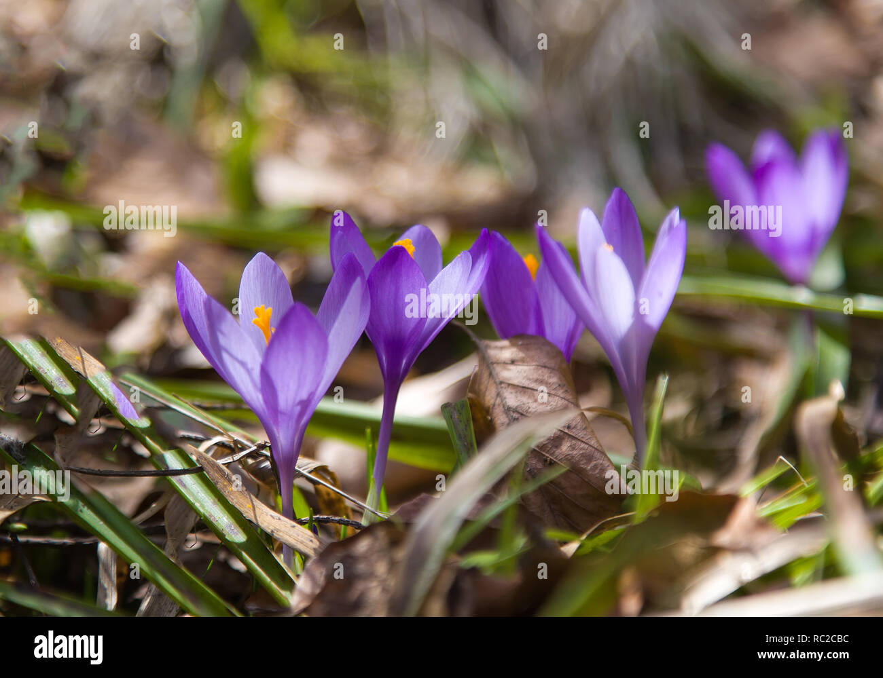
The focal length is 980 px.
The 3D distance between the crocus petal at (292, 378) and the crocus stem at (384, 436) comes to 4 cm.
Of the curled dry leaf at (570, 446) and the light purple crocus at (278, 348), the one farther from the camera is the curled dry leaf.
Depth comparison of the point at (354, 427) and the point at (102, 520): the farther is the point at (354, 427).
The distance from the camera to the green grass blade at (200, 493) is 26 cm.
